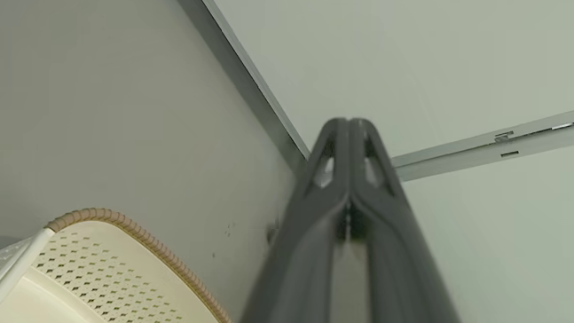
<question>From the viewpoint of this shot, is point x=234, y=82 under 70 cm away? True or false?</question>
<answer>False.</answer>
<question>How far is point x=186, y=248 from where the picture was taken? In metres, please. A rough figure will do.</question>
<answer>0.72 m.</answer>
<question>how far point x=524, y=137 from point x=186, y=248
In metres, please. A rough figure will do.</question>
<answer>0.66 m.</answer>
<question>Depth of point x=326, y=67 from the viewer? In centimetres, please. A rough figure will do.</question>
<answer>82 cm.</answer>
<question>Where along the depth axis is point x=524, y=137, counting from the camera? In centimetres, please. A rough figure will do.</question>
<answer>82 cm.</answer>
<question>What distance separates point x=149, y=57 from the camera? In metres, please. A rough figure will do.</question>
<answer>0.73 m.</answer>
